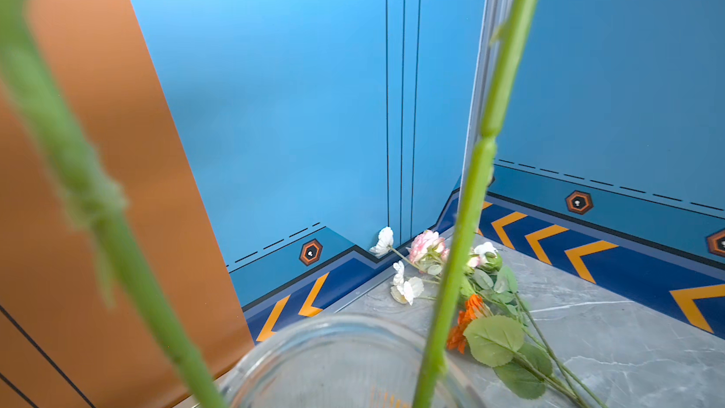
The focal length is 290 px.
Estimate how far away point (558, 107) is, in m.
0.548
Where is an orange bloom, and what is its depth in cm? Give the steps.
Location: (477, 310)
Edge pixels: (448, 349), (483, 301)
Span in pixels = √((483 − 448)² + (349 − 301)²) = 59 px
Real span ≈ 8.4 cm
Distance = focal length × real span / span in pixels = 290 × 8.4 / 59 = 41.3 cm
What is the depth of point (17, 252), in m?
0.276
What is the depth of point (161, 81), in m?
0.297
